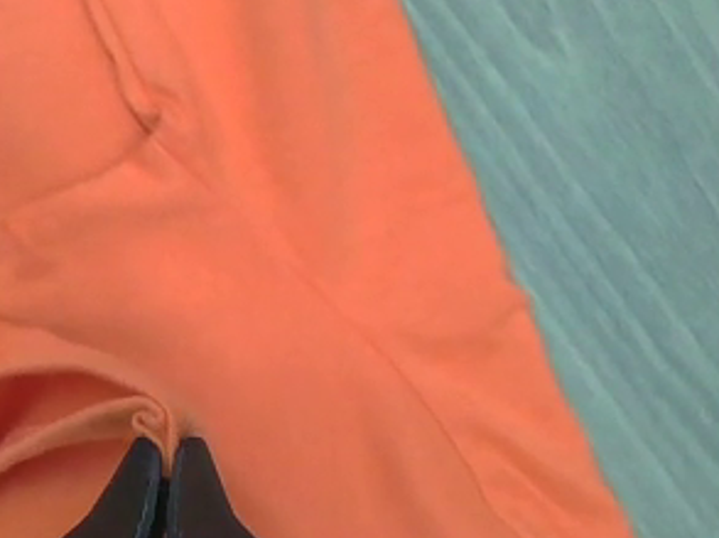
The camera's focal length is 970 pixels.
Does the t-shirt @ (30, 207) lie beyond 50 centimeters of the camera? Reply YES or NO. NO
How much distance lies between the surface at (580, 35) and the surface at (236, 200), point to point? (Unit: centimeters) 11 centimeters
What depth does the camera see the surface at (580, 35) at? (Unit: centimeters) 29 centimeters
Find the real distance, not the image one, between the t-shirt @ (30, 207) and the surface at (408, 458). (Unit: centimeters) 12 centimeters
